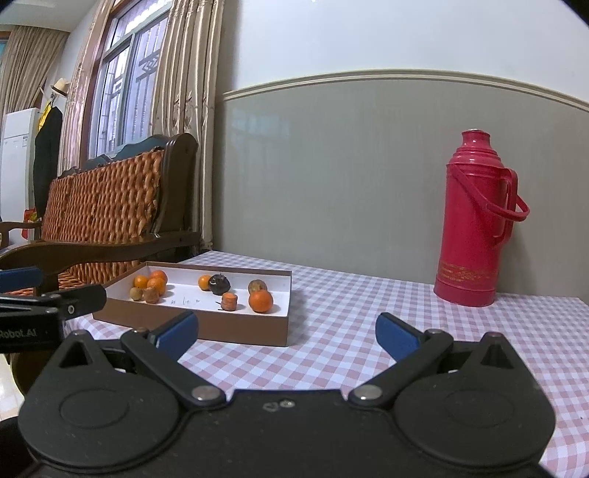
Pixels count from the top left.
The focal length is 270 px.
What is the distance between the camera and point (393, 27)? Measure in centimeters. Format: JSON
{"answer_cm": 55.5}

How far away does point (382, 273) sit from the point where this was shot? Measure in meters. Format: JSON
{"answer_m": 0.692}

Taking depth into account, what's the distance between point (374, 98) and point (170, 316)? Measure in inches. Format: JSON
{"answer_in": 27.0}

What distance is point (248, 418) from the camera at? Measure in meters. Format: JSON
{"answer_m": 0.048}

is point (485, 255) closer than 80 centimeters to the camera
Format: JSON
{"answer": true}

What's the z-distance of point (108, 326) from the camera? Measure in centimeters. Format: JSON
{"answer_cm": 34.5}

